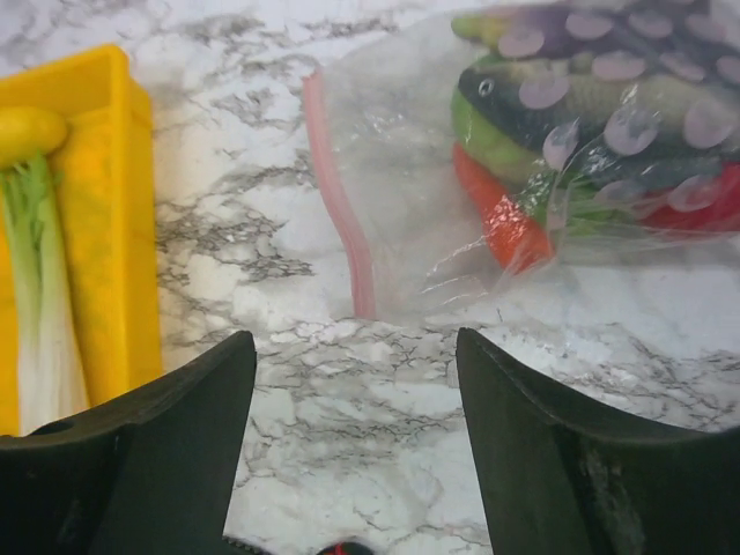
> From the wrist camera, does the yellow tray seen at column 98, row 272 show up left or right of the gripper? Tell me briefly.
Easy: left.
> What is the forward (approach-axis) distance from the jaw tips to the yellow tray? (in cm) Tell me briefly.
Something like 21.1 centimeters.
